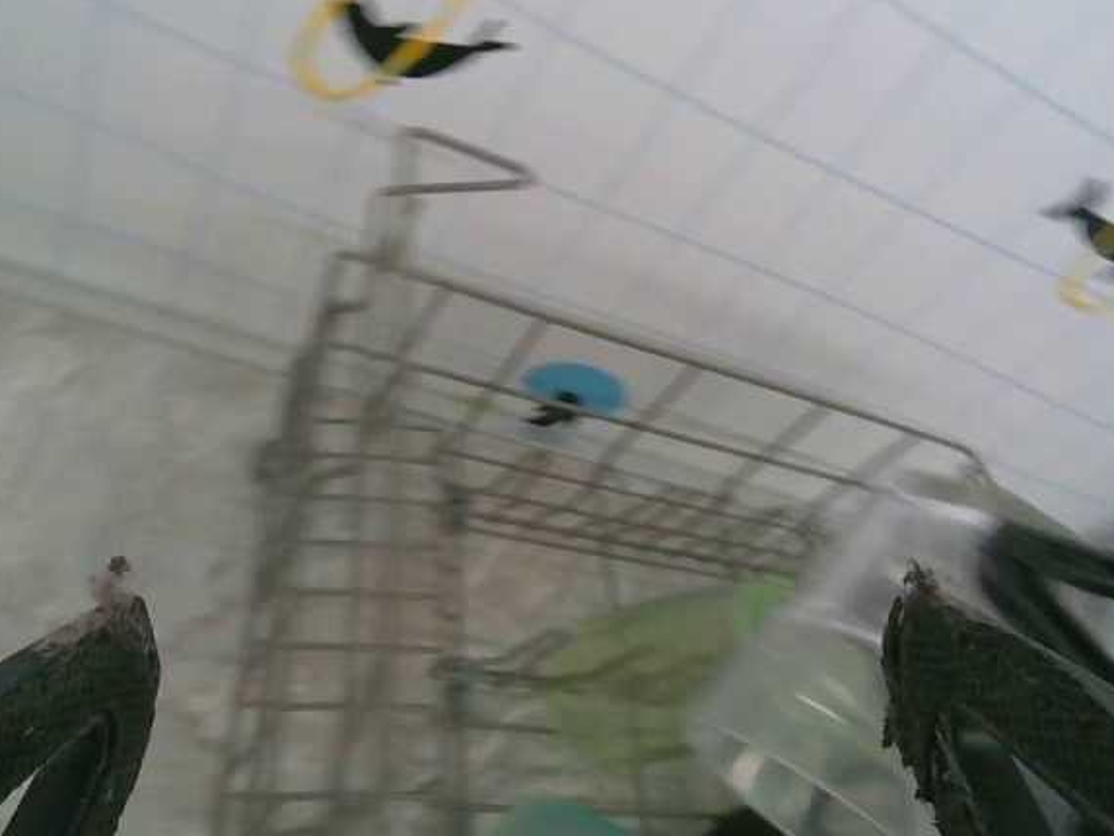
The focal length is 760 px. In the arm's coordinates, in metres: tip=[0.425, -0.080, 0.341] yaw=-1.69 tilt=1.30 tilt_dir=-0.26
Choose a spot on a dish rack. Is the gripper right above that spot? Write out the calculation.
Dish rack: at (440, 535)
Going straight down, the gripper lands: below the picture
Gap right in the picture: about 0.106 m
Gap up in the picture: about 0.237 m
Picture right, in the arm's axes = (cos(yaw), sin(yaw)) = (cos(-1.69), sin(-1.69)) = (-0.119, -0.993)
Picture up, in the arm's axes = (-sin(yaw), cos(yaw)) = (0.993, -0.119)
Move = gap right * picture right + gap up * picture up = 0.106 * (-0.119, -0.993) + 0.237 * (0.993, -0.119) = (0.223, -0.133) m
New position = tip + move = (0.425, -0.080) + (0.223, -0.133) = (0.648, -0.213) m
Distance to move = sqrt(0.223^2 + (-0.133)^2) = 0.260 m
Lined up (within 0.02 m)? 0.260 >= 0.02, so no
